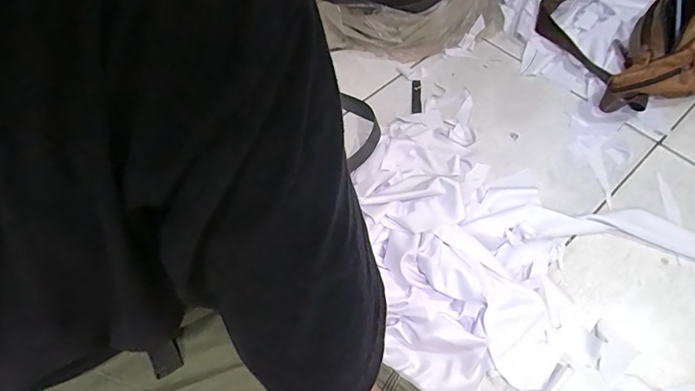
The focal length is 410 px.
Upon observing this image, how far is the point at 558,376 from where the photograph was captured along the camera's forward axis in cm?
48.4

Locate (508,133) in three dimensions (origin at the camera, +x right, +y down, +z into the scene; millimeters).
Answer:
(266, -102, 677)

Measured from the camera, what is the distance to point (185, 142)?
0.154 m

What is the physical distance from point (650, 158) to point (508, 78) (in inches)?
10.42

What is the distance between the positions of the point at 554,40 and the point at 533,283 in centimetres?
48.0

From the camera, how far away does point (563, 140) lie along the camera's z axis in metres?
0.668

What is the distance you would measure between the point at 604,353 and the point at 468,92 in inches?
17.61

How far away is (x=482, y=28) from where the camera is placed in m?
0.791

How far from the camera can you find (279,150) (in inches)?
6.91

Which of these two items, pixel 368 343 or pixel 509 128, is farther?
pixel 509 128

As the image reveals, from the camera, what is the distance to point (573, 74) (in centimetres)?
73.6

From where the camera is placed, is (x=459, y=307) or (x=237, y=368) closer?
(x=237, y=368)

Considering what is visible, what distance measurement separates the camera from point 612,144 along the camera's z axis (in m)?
0.656

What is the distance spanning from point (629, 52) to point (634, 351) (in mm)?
520

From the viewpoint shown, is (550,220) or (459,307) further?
(550,220)

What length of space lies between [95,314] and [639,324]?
58.7cm

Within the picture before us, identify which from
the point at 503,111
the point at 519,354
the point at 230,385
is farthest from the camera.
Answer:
the point at 503,111

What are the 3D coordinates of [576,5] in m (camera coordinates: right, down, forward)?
(0.413, -0.343, 0.740)

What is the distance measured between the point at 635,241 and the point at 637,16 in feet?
1.356

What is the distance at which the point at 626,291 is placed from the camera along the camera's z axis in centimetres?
53.3

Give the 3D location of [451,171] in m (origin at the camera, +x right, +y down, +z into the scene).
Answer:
(0.164, -0.039, 0.647)

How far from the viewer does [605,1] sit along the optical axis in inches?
29.19

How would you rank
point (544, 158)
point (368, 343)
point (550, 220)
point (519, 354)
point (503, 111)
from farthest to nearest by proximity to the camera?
point (503, 111) > point (544, 158) > point (550, 220) > point (519, 354) > point (368, 343)
